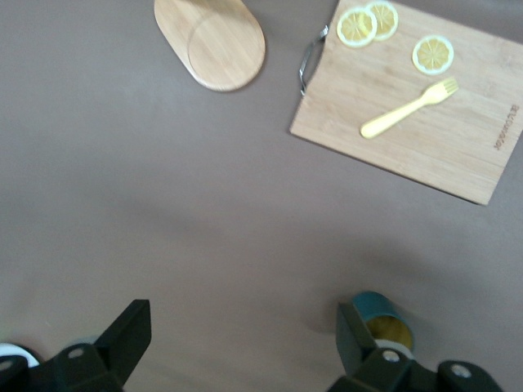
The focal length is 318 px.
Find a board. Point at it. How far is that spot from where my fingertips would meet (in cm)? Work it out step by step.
Where the fingertips would meet: pixel (244, 319), depth ~ 16.4 cm
Board: pixel (457, 147), depth ~ 48.8 cm
Forward = object depth - fingertip depth = 48.8 - 16.4 = 32.4 cm
Right of the fingertips ~ 31.1 cm
Down from the fingertips ~ -14.3 cm
Total distance = sqrt(forward**2 + right**2 + down**2) = sqrt(32.4**2 + 31.1**2 + (-14.3)**2) = 47.1 cm
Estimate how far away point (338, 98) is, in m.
0.501
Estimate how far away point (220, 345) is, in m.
0.564
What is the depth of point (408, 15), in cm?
48.2
